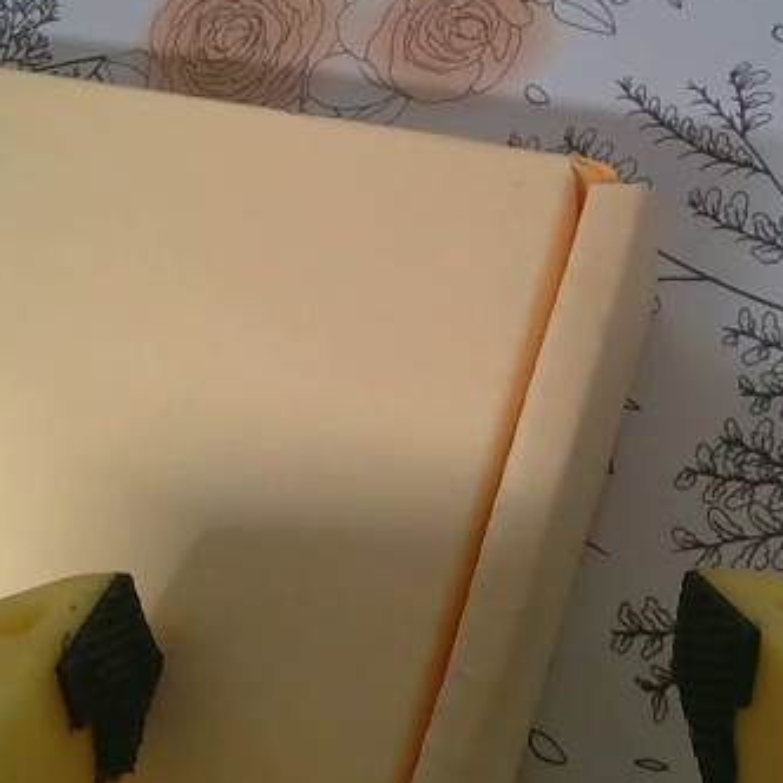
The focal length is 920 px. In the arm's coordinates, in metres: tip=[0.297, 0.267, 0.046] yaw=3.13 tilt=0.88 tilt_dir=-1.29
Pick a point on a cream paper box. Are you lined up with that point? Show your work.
Cream paper box: at (291, 371)
Where the gripper would land, going straight down: (412, 616)
Error right in the picture ≈ -0.010 m
Error up in the picture ≈ 0.025 m
Picture right, in the arm's axes = (cos(yaw), sin(yaw)) = (cos(3.13), sin(3.13)) = (-1.000, 0.012)
Picture up, in the arm's axes = (-sin(yaw), cos(yaw)) = (-0.012, -1.000)
Move = error right × picture right + error up × picture up = -0.010 × (-1.000, 0.012) + 0.025 × (-0.012, -1.000) = (0.010, -0.025) m
Target = tip + move = (0.297, 0.267) + (0.010, -0.025) = (0.307, 0.242) m
Length of the move = √(0.010² + (-0.025)²) = 0.027 m
Lined up (within 0.02 m)? 0.027 ≥ 0.02, so no
